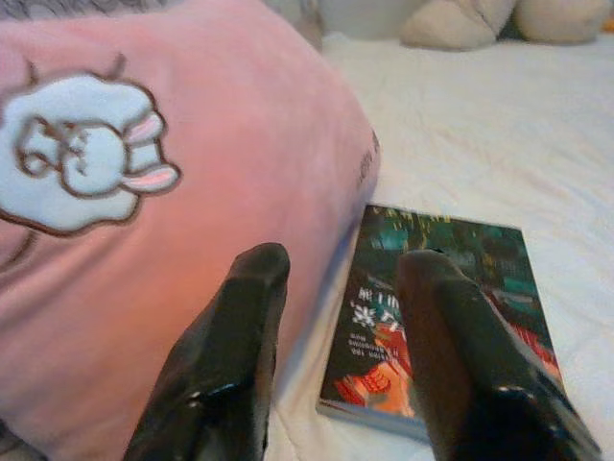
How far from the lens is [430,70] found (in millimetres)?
842

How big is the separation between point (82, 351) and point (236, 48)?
217 mm

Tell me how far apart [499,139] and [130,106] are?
513mm

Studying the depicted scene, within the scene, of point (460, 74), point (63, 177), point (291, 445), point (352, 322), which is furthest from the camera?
point (460, 74)

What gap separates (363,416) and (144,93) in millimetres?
227

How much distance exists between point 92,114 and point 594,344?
344 mm

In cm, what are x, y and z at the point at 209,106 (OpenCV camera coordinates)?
(-5.9, -7.3, 22.8)

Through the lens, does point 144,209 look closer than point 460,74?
Yes

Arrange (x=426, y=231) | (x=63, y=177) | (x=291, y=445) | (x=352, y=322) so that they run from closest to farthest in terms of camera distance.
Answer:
(x=63, y=177) < (x=291, y=445) < (x=352, y=322) < (x=426, y=231)

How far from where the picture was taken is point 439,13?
3.207 ft

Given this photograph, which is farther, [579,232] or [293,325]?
[579,232]

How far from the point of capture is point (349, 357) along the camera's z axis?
265mm

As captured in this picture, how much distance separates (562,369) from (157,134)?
0.955 ft

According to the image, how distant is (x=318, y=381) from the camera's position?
26.5cm

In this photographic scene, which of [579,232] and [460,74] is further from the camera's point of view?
[460,74]

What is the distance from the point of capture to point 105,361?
167 mm

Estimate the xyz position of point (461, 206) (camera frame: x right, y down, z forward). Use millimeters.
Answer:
(165, -26, 421)

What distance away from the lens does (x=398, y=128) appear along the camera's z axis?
0.604 metres

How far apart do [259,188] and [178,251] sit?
0.065 metres

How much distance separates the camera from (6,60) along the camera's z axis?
0.560 feet

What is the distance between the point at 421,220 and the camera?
1.249 feet

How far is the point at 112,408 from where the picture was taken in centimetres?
17.0

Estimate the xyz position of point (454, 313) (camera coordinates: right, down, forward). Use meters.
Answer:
(0.026, 0.015, 0.069)
